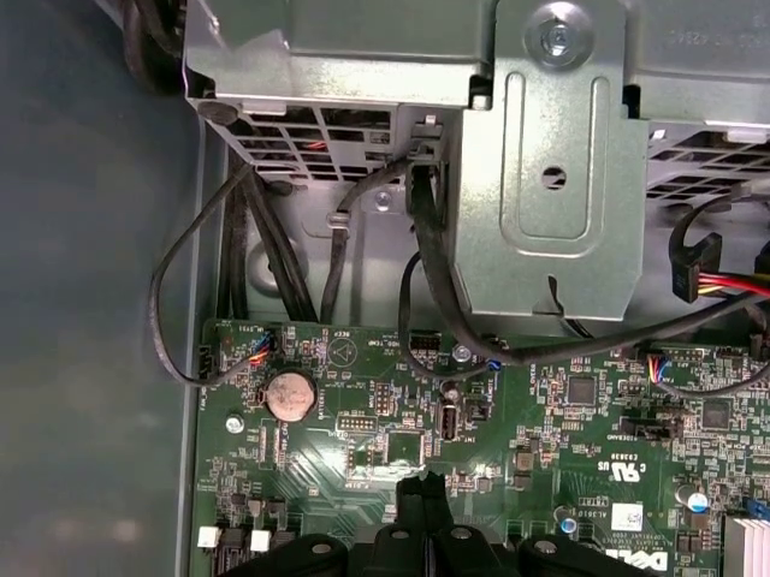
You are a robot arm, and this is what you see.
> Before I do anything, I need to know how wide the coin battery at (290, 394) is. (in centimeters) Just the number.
2.1
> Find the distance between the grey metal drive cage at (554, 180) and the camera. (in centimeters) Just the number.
12.1
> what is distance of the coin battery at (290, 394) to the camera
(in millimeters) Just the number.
195
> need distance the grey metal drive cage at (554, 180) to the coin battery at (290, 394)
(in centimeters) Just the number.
13.1
